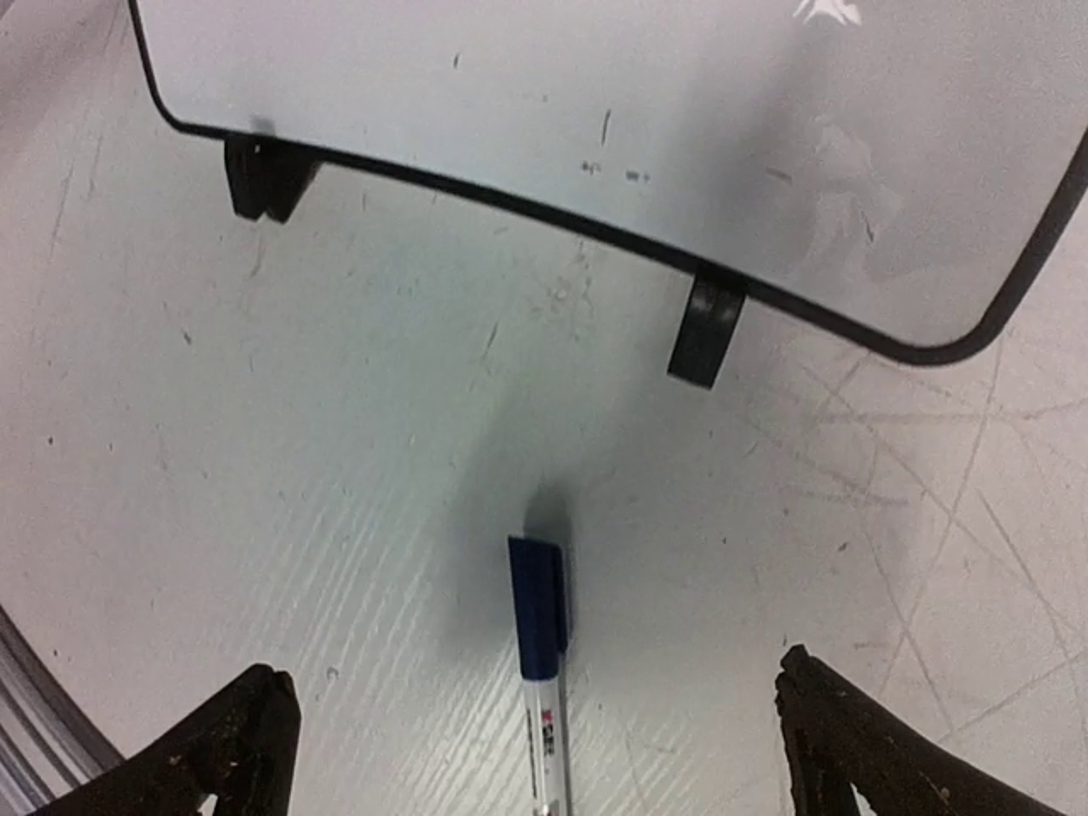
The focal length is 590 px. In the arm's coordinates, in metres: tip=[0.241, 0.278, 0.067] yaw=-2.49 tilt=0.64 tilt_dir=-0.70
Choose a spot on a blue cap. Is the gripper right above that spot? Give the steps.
Blue cap: pixel (539, 607)
Where the gripper would land: (579, 624)
Offset right in the picture ≈ -0.011 m
Offset up in the picture ≈ 0.006 m
Picture right, in the arm's axes = (cos(yaw), sin(yaw)) = (cos(-2.49), sin(-2.49)) = (-0.795, -0.606)
Picture up, in the arm's axes = (-sin(yaw), cos(yaw)) = (0.606, -0.795)
Move = offset right * picture right + offset up * picture up = -0.011 * (-0.795, -0.606) + 0.006 * (0.606, -0.795) = (0.012, 0.002) m
Target = tip + move = (0.241, 0.278) + (0.012, 0.002) = (0.253, 0.280) m
Distance to move = sqrt(0.012^2 + 0.002^2) = 0.012 m
Lined up (within 0.02 m)? 0.012 < 0.02, so yes
